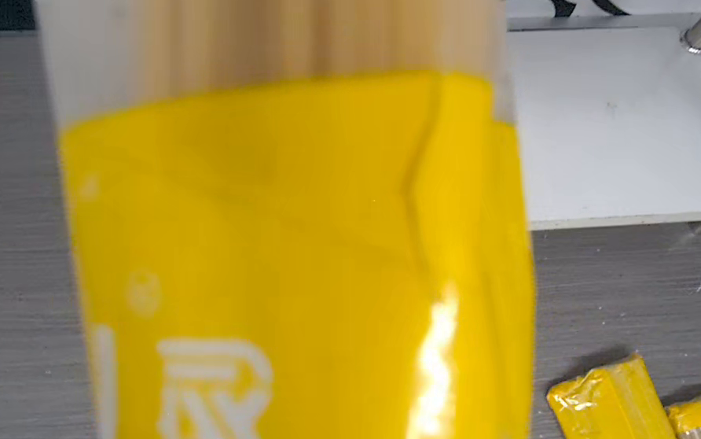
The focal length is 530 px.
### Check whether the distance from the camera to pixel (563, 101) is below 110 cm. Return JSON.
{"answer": true}

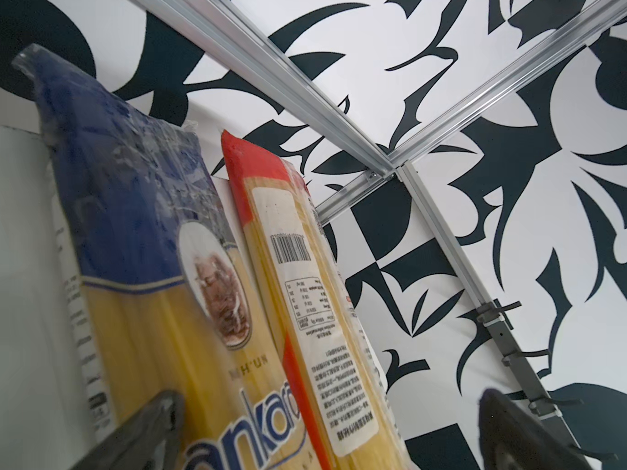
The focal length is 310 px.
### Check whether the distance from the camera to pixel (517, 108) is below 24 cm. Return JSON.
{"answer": false}

